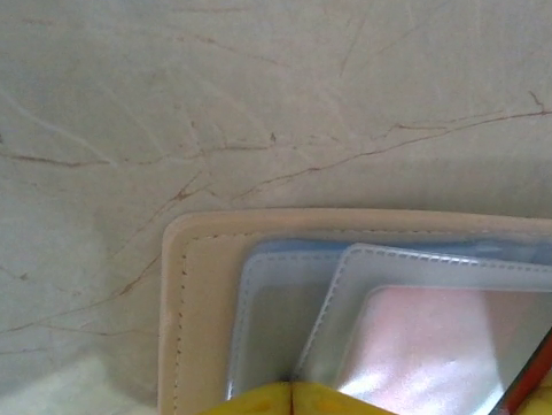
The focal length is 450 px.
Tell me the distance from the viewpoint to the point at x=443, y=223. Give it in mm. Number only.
92

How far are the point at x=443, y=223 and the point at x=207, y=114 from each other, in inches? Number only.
2.1

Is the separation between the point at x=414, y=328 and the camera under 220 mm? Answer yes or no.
Yes.

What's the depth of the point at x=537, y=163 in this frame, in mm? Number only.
101

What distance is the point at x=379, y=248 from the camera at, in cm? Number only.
8.4

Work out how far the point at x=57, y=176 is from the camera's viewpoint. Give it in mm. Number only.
61

